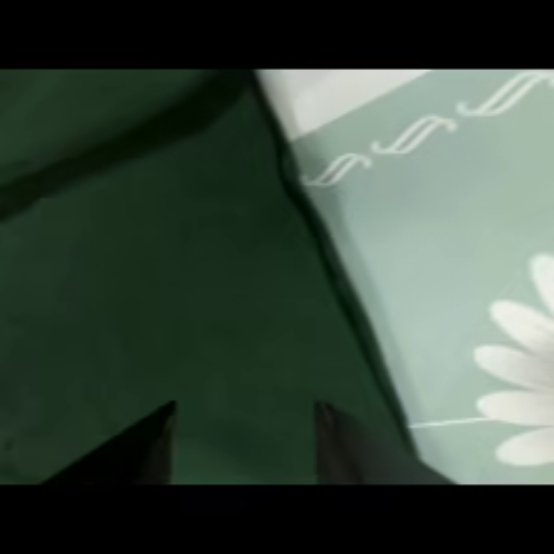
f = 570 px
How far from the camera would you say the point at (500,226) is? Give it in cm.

Roughly 21.3 centimeters from the viewpoint.

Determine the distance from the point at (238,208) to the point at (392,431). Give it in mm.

I get 129 millimeters.

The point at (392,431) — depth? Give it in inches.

That's 10.4 inches.

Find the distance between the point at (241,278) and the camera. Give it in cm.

It's about 28.8 centimeters away.

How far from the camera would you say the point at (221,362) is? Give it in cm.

I'd say 31.3 centimeters.

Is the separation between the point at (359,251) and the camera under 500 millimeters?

yes

